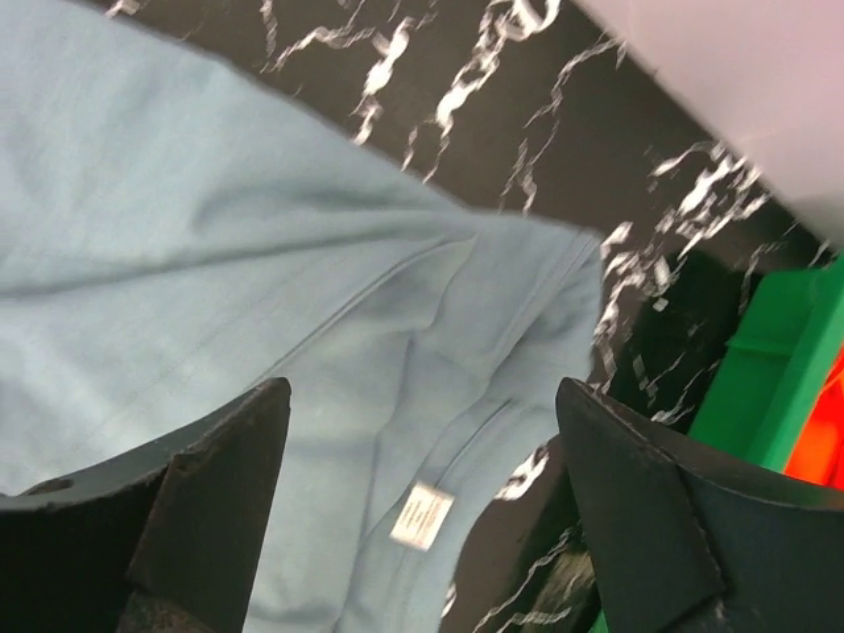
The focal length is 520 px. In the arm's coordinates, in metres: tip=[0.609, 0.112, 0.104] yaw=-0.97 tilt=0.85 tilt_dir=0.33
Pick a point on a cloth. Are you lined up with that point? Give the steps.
Cloth: pixel (203, 244)
Where the gripper would land if it went straight down: (369, 355)
Error right in the image ≈ -0.067 m
Error up in the image ≈ 0.049 m
Image right, in the arm's axes = (cos(yaw), sin(yaw)) = (cos(-0.97), sin(-0.97)) = (0.565, -0.825)
Image up, in the arm's axes = (-sin(yaw), cos(yaw)) = (0.825, 0.565)
Move = error right × image right + error up × image up = -0.067 × (0.565, -0.825) + 0.049 × (0.825, 0.565) = (0.003, 0.083) m
Goal = tip + move = (0.609, 0.112) + (0.003, 0.083) = (0.612, 0.195) m
Length of the move = √(0.003² + 0.083²) = 0.083 m
Lined up (within 0.02 m)? 0.083 ≥ 0.02, so no
